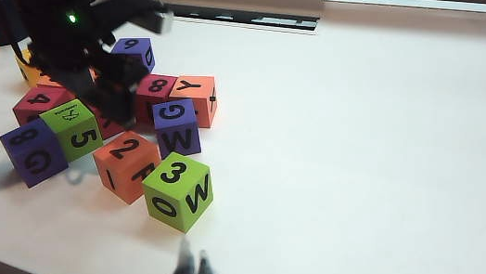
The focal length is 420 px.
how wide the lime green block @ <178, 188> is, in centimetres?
6.7 centimeters.
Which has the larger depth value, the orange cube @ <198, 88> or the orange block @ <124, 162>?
The orange cube.
